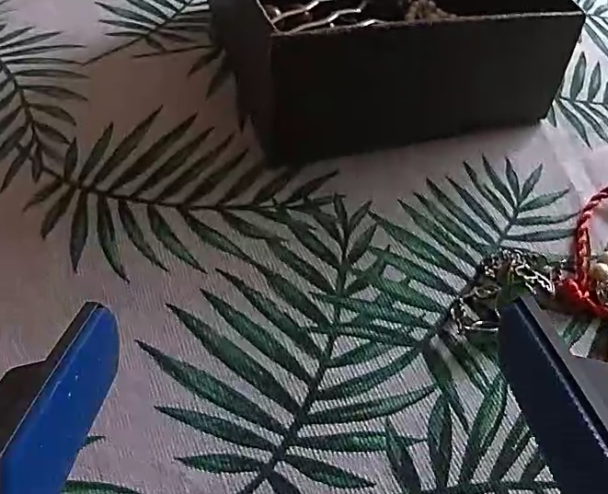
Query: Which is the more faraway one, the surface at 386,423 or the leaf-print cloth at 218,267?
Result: Of the pair the surface at 386,423 and the leaf-print cloth at 218,267, the one farther out is the leaf-print cloth at 218,267.
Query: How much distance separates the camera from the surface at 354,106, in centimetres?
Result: From where the picture was taken, the surface at 354,106 is about 18.9 cm away.
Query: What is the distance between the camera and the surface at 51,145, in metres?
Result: From the viewpoint of this photo, the surface at 51,145 is 0.204 m away.
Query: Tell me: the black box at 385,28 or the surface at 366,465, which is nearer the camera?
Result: Between the black box at 385,28 and the surface at 366,465, the lens is nearest to the surface at 366,465.
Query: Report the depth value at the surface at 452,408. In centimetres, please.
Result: The surface at 452,408 has a depth from the camera of 15.2 cm.
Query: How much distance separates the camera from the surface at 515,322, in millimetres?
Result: In camera coordinates, the surface at 515,322 has a depth of 108 mm.
